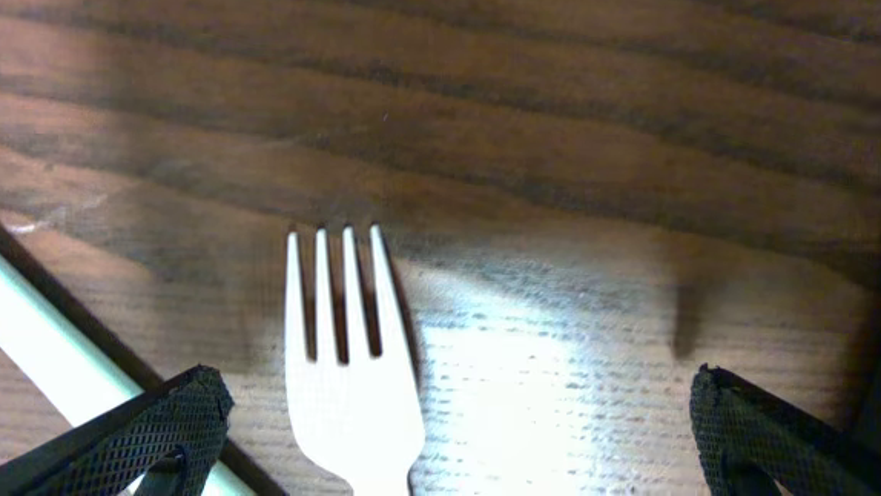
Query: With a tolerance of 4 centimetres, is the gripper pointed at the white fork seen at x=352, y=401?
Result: yes
